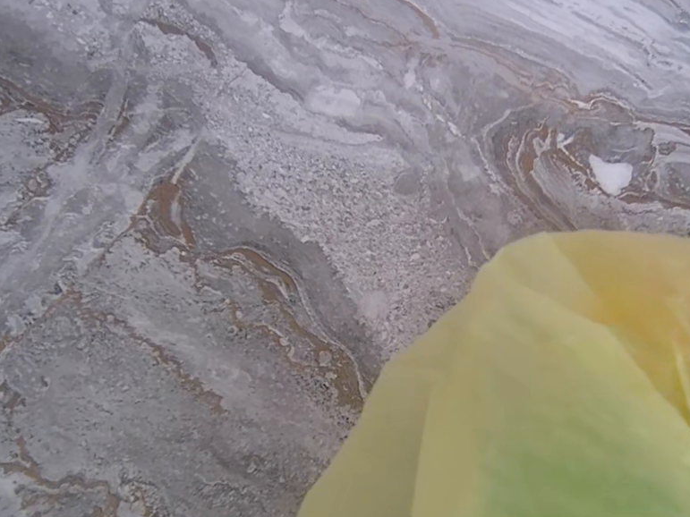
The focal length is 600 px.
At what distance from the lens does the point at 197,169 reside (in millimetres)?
269

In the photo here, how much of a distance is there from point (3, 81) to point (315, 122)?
5.04 inches

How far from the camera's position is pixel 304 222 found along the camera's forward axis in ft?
0.85

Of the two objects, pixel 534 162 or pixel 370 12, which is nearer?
pixel 534 162

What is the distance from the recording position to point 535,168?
0.892ft

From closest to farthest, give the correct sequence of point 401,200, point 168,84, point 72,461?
1. point 72,461
2. point 401,200
3. point 168,84

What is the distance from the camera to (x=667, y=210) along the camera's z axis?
0.861 ft

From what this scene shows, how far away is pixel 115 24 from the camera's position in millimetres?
300

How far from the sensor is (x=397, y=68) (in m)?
0.29

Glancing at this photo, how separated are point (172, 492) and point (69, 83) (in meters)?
0.17

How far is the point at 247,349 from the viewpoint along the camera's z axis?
237 mm

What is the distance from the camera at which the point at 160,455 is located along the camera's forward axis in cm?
22.0

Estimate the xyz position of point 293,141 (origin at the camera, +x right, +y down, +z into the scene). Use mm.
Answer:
(-19, -45, 276)

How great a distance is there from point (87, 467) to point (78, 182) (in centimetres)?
10.8

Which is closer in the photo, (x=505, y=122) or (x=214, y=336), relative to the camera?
(x=214, y=336)

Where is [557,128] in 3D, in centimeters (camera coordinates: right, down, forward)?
(10.1, -5.6, 28.1)

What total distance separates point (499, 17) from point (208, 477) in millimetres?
240

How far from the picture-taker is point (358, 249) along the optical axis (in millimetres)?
254

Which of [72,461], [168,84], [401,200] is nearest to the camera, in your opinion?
[72,461]

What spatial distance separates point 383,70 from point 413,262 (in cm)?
9.2

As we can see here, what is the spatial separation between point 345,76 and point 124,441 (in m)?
0.17

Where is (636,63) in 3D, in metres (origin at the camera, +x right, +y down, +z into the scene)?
(0.147, -0.090, 0.297)
